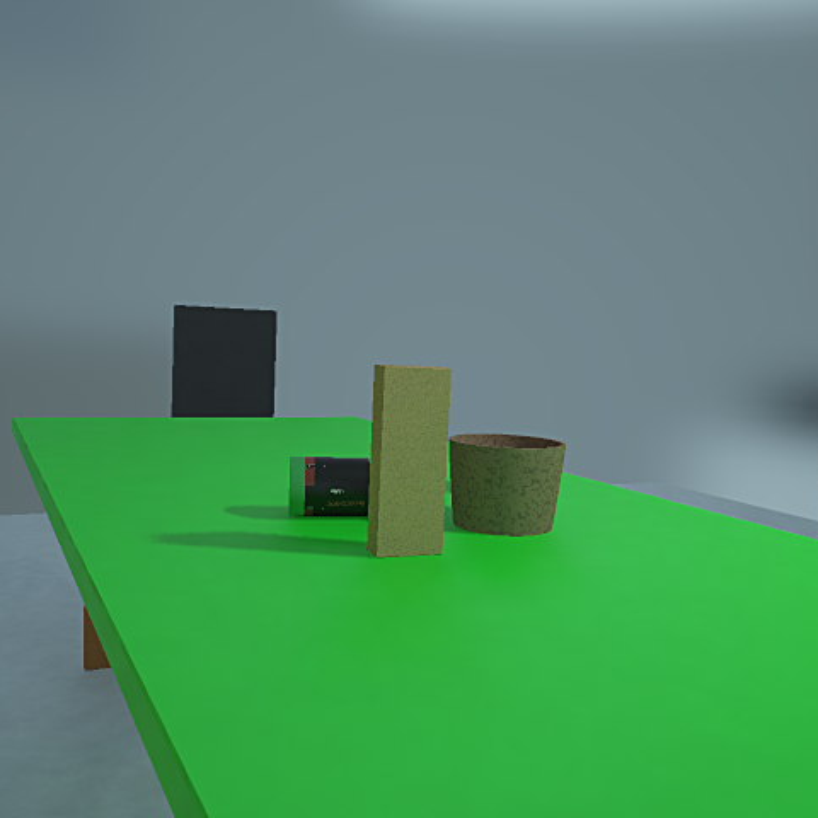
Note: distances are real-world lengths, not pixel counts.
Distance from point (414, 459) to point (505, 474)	13.0 cm
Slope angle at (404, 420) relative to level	90 deg
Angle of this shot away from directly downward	85 deg
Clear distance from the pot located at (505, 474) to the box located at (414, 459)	7.3 cm
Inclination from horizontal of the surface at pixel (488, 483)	84 deg
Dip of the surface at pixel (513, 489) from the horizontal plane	84 deg
